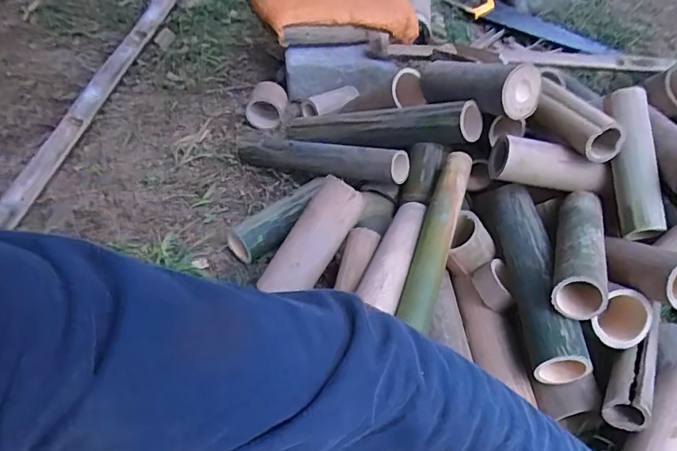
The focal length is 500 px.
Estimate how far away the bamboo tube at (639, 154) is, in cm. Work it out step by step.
Opposite edges: (621, 88), (644, 240)
True span ~ 19.0 cm
Apparent span = sqrt((644 - 621)**2 + (240 - 88)**2) = 154 px
Distance = focal length * true span / apparent span = 500 * 19.0 / 154 = 61.7 cm
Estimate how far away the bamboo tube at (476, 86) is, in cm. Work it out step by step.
Opposite edges: (421, 88), (540, 93)
True span ~ 16.9 cm
Apparent span = sqrt((540 - 421)**2 + (93 - 88)**2) = 119 px
Distance = focal length * true span / apparent span = 500 * 16.9 / 119 = 71.0 cm
